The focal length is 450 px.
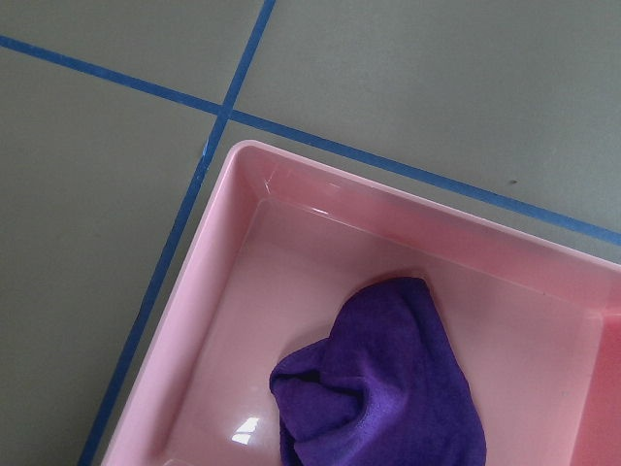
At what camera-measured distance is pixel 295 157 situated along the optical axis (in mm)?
291

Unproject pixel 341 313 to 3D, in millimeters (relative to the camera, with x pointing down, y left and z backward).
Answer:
(66, -24, -361)

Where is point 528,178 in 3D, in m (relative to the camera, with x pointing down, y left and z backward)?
(-0.047, -0.190, -0.393)

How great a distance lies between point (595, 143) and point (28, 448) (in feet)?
1.78

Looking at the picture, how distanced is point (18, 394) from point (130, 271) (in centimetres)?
13.2

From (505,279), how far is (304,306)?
0.17 m

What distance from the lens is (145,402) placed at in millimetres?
285

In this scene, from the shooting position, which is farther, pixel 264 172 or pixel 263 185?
pixel 263 185

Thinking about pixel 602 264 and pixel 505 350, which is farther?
pixel 505 350

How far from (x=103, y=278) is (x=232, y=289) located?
0.11 meters

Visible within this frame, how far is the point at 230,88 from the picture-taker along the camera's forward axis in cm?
40.8

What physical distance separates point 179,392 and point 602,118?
0.43 meters

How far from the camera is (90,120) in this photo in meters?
0.40

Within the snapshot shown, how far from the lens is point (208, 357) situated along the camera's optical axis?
36.7 centimetres

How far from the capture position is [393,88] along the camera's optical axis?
0.41 meters

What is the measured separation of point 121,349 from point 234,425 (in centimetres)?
11.2

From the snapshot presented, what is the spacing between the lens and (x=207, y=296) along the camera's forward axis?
0.34 metres

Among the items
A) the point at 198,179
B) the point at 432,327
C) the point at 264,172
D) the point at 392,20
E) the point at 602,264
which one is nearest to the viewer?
the point at 602,264

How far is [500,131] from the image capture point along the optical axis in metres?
0.40

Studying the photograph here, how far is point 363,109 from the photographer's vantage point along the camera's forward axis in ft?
1.33

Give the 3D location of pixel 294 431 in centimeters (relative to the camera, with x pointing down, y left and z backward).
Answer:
(14.0, 1.2, -31.5)

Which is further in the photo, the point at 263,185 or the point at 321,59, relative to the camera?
the point at 321,59

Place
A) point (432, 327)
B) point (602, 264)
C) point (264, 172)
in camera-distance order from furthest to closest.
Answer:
point (432, 327), point (264, 172), point (602, 264)
